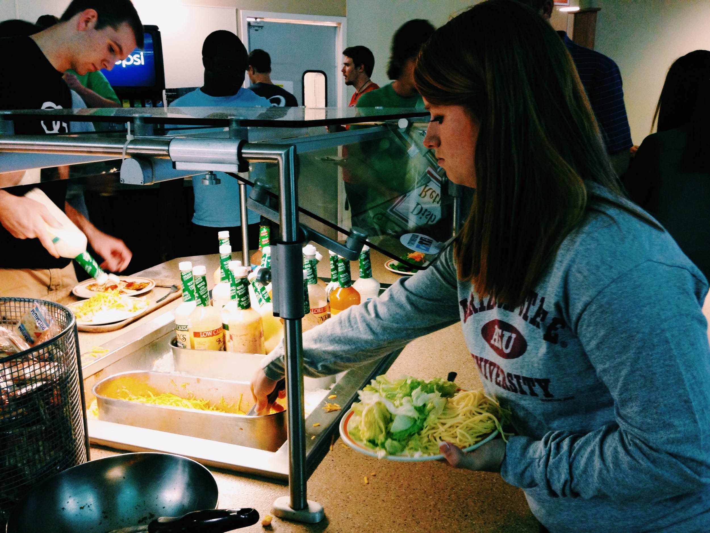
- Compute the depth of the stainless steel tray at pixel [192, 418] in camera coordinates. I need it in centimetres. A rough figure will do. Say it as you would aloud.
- One hundred thirty-two centimetres.
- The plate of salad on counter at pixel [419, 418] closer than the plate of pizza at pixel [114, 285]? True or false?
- True.
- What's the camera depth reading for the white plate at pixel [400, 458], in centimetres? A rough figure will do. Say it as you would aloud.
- One hundred four centimetres.
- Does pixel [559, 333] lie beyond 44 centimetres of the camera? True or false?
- True.
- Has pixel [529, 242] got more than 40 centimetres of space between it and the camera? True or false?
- True.
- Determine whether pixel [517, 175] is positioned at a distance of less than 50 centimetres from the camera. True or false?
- False.
